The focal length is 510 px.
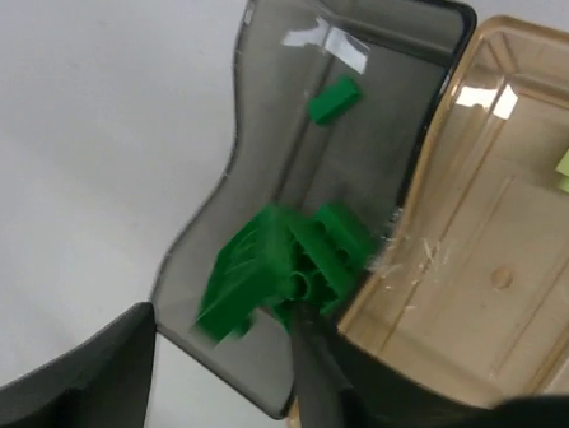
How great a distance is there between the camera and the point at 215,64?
0.901 ft

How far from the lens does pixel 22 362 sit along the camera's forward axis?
1.239 ft

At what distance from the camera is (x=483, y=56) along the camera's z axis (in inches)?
7.48

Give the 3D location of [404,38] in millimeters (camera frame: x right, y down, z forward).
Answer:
(50, -74, 224)

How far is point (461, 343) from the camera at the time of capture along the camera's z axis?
0.222m

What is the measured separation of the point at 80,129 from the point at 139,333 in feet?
0.809

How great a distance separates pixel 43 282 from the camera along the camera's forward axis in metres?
0.357

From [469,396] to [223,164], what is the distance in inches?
6.52

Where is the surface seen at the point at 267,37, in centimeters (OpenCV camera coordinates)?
(-0.7, -7.0, 20.4)

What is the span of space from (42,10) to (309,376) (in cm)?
33.6

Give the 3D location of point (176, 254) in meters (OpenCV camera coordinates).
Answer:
(-0.048, 0.018, 0.218)

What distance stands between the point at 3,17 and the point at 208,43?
19.2 centimetres

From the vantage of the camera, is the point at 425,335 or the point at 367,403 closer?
the point at 367,403

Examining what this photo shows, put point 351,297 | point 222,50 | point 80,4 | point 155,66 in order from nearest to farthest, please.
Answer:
point 351,297 < point 222,50 < point 155,66 < point 80,4

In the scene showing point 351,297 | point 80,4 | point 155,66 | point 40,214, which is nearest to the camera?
point 351,297

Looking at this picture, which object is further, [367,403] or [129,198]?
[129,198]

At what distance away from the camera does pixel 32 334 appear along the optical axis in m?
0.369

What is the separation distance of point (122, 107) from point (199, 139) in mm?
63

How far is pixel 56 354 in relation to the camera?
35.6 cm

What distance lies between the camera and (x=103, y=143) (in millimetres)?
318

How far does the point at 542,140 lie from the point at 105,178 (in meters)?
0.245

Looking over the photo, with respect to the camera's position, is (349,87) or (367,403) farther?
(349,87)

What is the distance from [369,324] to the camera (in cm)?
23.6
